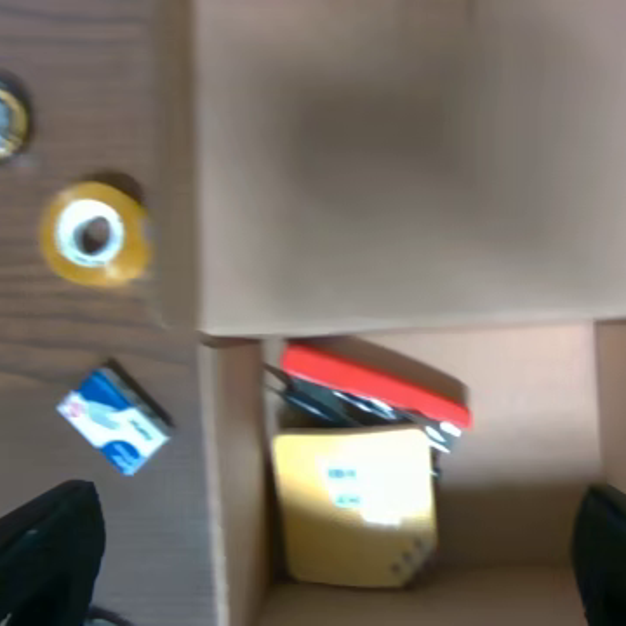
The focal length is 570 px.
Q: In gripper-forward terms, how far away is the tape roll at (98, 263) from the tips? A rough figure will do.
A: The tape roll at (98, 263) is 0.21 m ahead.
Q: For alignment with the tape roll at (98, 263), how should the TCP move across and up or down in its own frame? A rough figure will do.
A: It's 0.12 m left and 0.04 m down.
